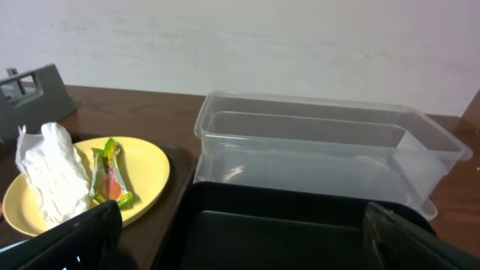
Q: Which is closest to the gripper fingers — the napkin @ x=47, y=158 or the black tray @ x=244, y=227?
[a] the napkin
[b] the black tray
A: b
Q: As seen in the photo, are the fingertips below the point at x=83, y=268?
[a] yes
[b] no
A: b
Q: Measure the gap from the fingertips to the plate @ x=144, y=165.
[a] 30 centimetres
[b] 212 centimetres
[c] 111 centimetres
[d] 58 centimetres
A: a
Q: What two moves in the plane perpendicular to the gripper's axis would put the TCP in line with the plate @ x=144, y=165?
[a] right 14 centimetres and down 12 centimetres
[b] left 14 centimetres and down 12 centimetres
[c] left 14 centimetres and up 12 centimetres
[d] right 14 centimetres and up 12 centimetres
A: b
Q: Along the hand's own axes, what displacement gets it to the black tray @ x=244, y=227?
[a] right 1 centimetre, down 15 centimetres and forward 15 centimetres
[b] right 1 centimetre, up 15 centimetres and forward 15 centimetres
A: a
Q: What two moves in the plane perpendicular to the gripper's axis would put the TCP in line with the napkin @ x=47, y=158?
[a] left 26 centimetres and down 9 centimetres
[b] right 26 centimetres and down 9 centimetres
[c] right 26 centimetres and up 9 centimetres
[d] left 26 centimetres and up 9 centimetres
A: a
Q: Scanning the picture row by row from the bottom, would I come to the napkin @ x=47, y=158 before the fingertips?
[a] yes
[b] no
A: b
